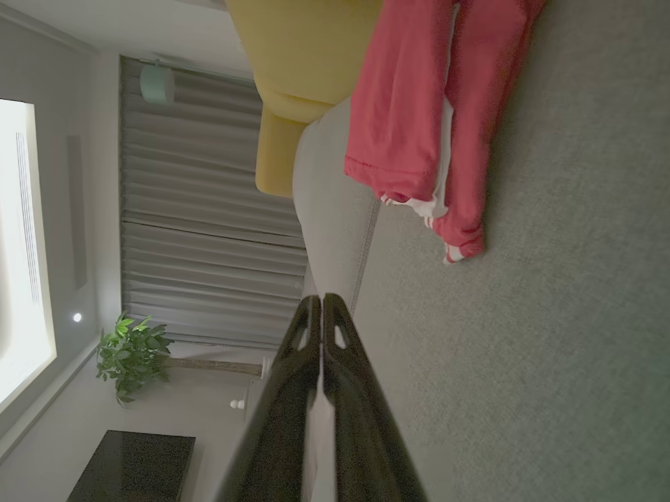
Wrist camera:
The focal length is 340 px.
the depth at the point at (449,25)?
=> The camera is 19.2 centimeters from the point at (449,25).
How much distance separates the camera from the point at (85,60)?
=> Estimated at 296.5 centimeters.
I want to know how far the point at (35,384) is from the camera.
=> About 272.5 centimeters.
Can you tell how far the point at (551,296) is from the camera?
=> Its depth is about 15.1 centimeters.
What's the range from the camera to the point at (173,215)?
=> It's about 355.4 centimeters away.
